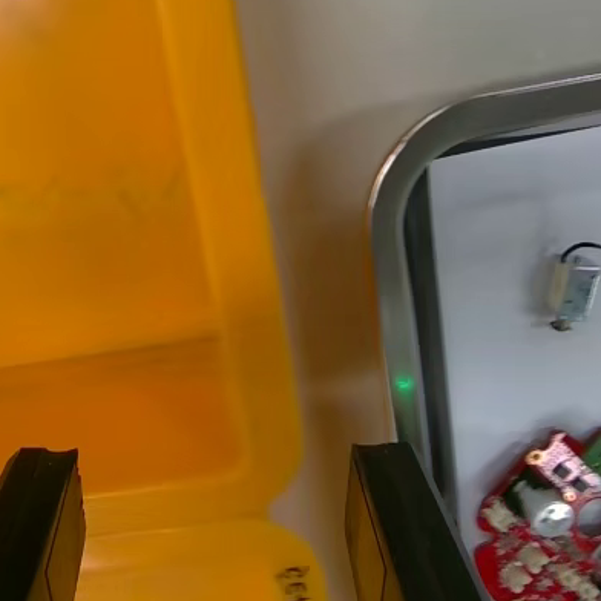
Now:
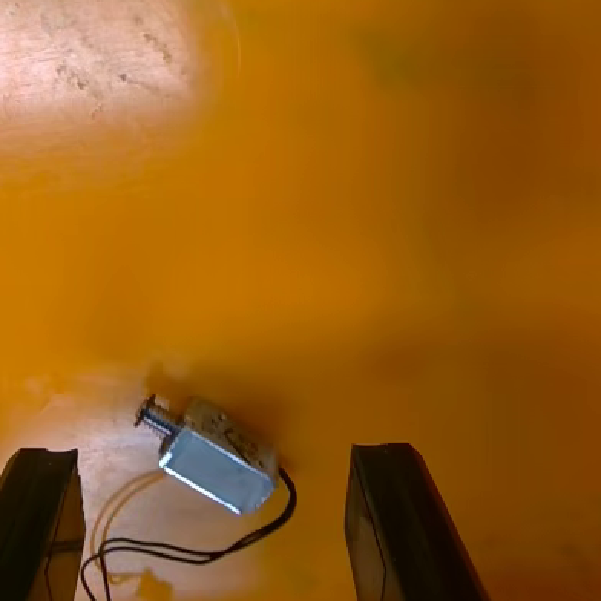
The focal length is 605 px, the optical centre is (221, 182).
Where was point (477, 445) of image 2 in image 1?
[55, 126]
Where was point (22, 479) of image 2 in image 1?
on the gripper
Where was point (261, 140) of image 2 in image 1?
out of view
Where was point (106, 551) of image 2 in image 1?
out of view
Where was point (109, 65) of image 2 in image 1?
out of view
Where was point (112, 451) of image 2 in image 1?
out of view
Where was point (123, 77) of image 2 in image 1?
out of view
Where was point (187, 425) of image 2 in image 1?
out of view
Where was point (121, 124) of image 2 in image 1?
out of view
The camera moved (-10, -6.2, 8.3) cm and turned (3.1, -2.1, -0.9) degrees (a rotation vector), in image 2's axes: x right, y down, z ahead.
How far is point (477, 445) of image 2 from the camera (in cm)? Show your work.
In image 1: (55, 126)
Lens distortion: small
With the camera's turn undone = (55, 126) rotated by (-3.1, 2.1, 0.9) degrees = (80, 157)
Parallax in x = 80 - 477 = -397 px
Pixels from centre = 80 - 221 = -141 px
Depth = (focal length * move right - pixels from centre * move ahead) / parallax = (605 * (-10) - (-141) * 8.3) / (-397) = (-6050 - (-1170.3)) / (-397) = -4879.7 / (-397) = 12.3 cm
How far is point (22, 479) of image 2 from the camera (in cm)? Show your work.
In image 1: it moves with the camera, so can't triangulate
Depth: about 9.2 cm
